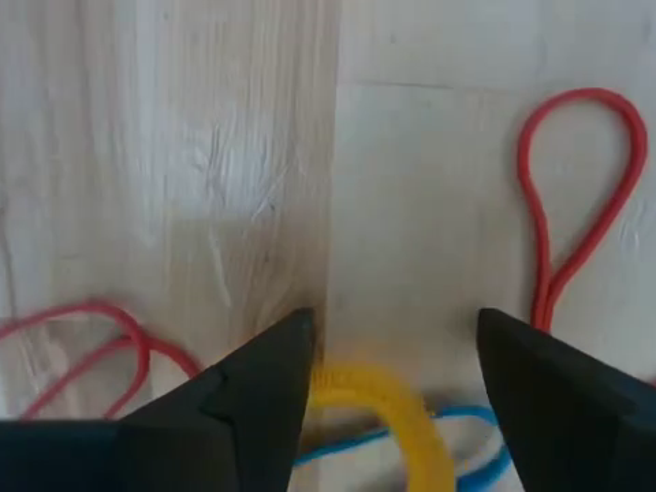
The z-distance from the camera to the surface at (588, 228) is 10.1 centimeters.
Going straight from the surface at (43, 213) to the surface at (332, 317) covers 7.1 centimeters.
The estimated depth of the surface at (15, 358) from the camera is 11.4 centimeters.
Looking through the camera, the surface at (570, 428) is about 6.6 centimeters away.
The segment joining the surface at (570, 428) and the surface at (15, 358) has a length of 12.5 centimeters.
